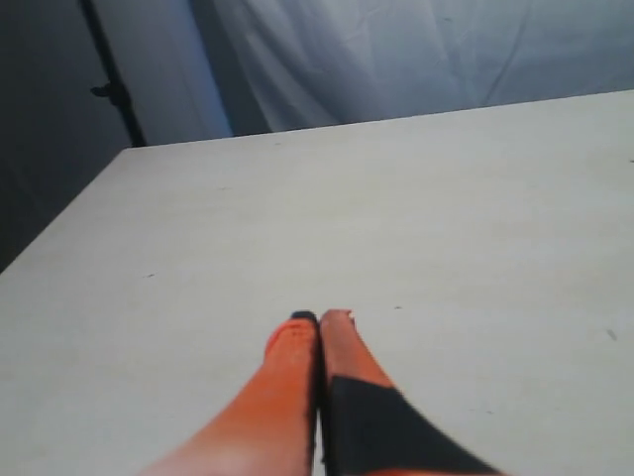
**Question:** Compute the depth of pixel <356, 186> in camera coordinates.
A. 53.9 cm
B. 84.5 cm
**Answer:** A

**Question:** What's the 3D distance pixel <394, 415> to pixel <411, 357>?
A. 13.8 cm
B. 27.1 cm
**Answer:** B

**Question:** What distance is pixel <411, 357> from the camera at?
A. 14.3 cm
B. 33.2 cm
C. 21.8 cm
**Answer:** B

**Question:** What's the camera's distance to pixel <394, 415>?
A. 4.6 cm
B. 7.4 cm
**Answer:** B

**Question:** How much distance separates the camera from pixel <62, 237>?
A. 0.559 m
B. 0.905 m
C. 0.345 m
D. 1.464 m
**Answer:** A

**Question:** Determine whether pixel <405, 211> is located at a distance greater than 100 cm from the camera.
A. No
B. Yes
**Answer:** A

